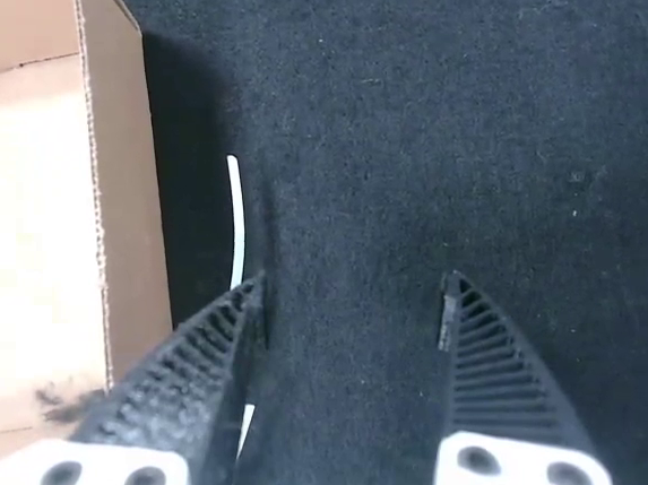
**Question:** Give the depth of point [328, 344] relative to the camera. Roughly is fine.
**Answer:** Roughly 7 inches.

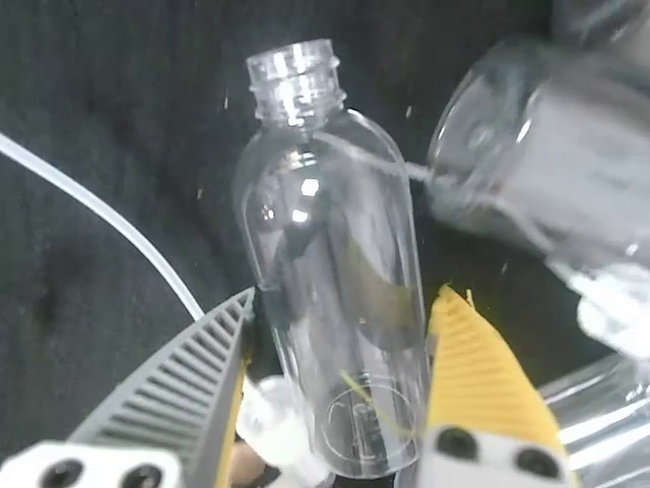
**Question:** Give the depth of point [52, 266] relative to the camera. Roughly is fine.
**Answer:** Roughly 6 inches.

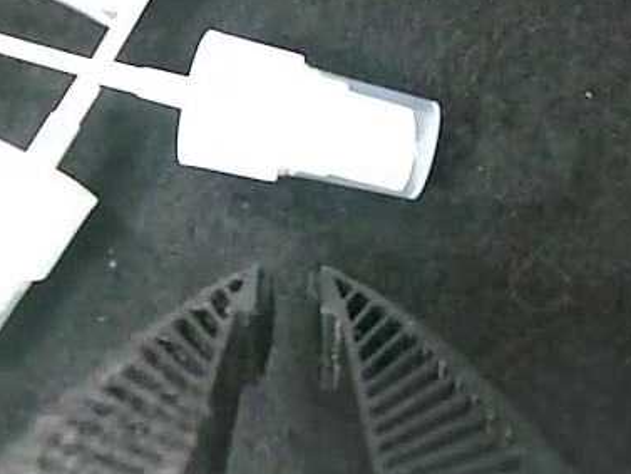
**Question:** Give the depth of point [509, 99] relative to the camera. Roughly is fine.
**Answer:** Roughly 5 inches.

